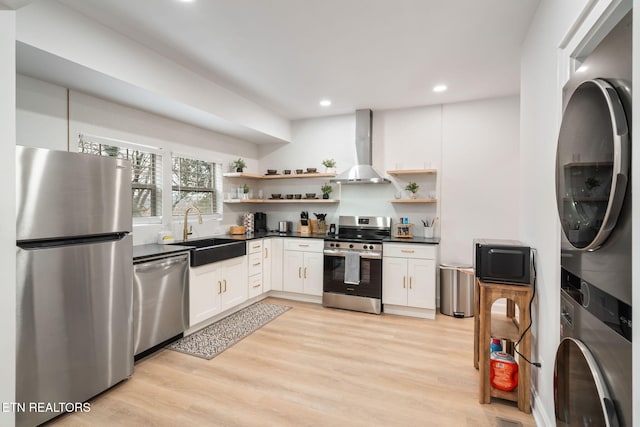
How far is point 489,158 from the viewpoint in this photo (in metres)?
4.12

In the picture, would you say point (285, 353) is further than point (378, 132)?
No

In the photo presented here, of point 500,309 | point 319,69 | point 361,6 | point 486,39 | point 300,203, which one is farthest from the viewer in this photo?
point 300,203

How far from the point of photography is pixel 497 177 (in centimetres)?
409

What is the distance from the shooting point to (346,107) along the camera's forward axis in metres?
4.50

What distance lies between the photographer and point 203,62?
3041 mm

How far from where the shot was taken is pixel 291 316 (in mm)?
3889

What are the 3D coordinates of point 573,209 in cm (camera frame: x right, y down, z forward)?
(108, -2, 133)

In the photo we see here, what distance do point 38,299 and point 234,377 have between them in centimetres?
141

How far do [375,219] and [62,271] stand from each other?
3636mm

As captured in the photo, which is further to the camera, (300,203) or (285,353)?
(300,203)

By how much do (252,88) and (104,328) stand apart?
2.86 meters

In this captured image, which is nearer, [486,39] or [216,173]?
[486,39]

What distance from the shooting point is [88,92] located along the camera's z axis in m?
2.82

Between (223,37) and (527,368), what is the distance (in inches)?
131

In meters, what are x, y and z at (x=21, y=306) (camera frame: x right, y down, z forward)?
(-1.70, 0.53, 1.78)

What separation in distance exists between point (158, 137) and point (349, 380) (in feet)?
10.6

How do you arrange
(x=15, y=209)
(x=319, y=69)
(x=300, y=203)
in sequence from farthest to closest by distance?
(x=300, y=203)
(x=319, y=69)
(x=15, y=209)

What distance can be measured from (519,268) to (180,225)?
3565 millimetres

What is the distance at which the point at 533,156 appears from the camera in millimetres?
2129

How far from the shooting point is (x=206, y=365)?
2.65 metres

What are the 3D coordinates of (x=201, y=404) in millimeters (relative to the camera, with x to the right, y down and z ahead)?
(-810, 1305, 2137)

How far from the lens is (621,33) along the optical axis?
1016 millimetres
